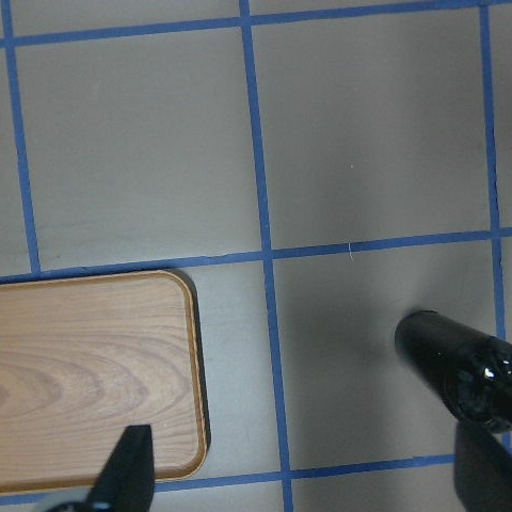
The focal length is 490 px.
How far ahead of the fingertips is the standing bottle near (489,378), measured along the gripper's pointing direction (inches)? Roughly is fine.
7in in the pointing direction.
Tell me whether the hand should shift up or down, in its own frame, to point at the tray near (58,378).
Go down.
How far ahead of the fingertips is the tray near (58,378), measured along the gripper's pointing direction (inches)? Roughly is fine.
14in in the pointing direction.
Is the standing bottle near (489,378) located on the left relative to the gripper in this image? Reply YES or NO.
NO.
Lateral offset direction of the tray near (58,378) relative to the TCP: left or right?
Should be left.
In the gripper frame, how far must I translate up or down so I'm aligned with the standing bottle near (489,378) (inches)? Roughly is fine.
Move 2in down.
